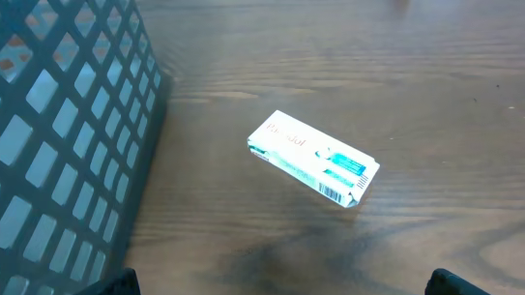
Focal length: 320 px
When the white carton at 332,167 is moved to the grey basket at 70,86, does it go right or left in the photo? left
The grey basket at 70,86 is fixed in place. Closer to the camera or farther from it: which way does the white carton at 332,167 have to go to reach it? closer
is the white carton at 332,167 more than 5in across no
